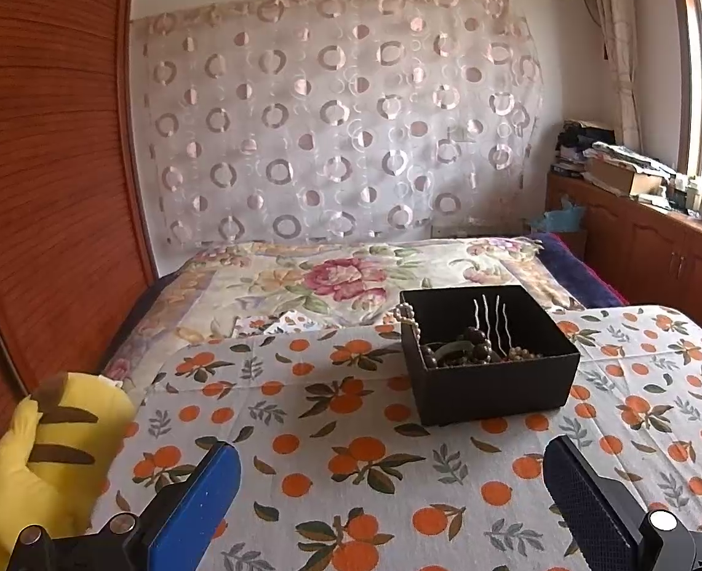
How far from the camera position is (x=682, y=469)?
18.2 centimetres

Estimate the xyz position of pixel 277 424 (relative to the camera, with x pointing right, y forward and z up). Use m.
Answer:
(-0.062, 0.290, -0.111)

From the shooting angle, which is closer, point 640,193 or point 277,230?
point 640,193

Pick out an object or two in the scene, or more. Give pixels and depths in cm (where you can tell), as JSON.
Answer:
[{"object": "black jewelry box", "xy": [488, 361]}, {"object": "orange-print cloth", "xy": [393, 533], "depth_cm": 19.2}]

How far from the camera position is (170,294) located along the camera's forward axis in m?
1.09

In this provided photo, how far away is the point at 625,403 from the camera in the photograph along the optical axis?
26.2 cm

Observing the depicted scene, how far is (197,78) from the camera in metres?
1.78

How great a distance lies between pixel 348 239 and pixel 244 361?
6.203ft

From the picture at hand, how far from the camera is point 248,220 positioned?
2143mm

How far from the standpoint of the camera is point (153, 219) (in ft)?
6.81

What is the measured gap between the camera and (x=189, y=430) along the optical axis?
0.29 metres

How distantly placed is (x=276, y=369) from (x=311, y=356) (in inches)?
1.48

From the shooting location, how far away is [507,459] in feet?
0.77

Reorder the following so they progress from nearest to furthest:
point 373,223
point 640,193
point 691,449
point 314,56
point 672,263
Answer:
1. point 691,449
2. point 672,263
3. point 640,193
4. point 314,56
5. point 373,223

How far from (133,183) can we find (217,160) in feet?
3.12

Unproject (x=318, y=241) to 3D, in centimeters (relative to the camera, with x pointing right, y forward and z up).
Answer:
(-19.3, 222.2, 26.2)

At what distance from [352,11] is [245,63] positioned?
637 millimetres

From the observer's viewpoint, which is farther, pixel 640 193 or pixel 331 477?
pixel 640 193
